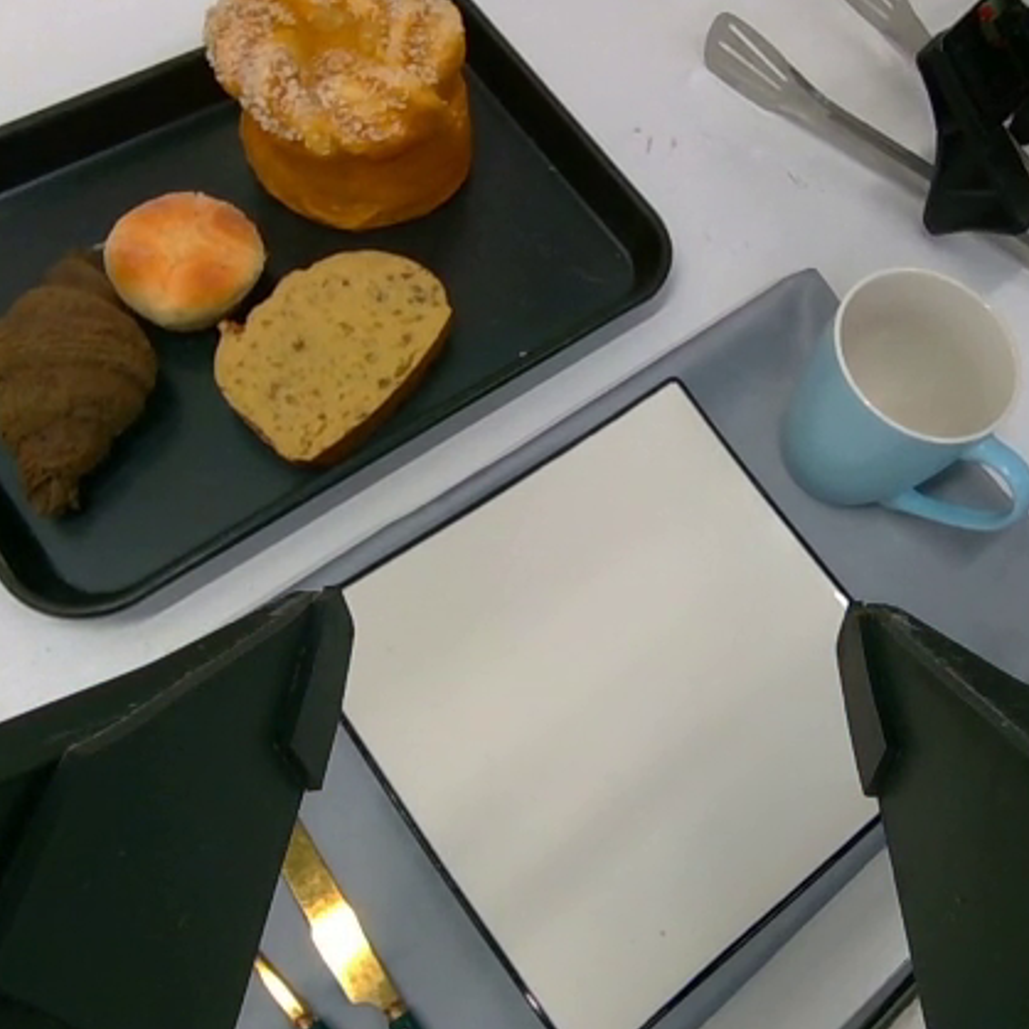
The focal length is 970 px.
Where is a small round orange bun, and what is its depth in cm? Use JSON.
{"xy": [183, 257], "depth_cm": 42.5}
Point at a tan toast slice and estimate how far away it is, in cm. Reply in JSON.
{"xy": [328, 350], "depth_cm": 43.6}
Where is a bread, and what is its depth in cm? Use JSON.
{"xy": [57, 382], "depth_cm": 38.9}
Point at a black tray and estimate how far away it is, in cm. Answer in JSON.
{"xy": [555, 185], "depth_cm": 51.8}
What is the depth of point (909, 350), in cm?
43.7
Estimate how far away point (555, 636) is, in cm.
41.7
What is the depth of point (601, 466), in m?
0.45
